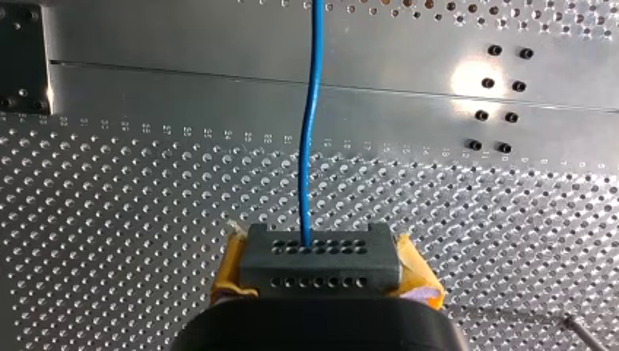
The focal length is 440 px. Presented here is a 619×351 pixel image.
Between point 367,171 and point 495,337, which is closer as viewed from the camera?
point 367,171

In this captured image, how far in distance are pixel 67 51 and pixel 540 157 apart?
18.50 inches

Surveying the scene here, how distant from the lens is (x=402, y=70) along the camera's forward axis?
41.9cm

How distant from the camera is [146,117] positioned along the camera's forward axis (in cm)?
43.1

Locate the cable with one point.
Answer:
(310, 132)

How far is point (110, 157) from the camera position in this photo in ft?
1.452

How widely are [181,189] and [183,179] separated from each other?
11 mm

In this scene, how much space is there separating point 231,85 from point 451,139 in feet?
0.733

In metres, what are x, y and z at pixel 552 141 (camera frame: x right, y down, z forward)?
(0.241, -0.047, 0.441)

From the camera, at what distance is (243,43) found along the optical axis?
1.346ft

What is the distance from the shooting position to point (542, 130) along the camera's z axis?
17.23 inches

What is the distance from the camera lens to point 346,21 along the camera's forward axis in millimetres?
405

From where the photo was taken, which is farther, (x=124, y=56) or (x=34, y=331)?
(x=34, y=331)

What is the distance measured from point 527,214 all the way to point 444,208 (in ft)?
0.289

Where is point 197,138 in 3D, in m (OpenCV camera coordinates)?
(-0.113, -0.049, 0.437)

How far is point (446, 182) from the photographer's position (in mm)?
453

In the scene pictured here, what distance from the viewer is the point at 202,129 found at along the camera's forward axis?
0.435 meters

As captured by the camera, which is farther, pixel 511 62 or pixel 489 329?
pixel 489 329
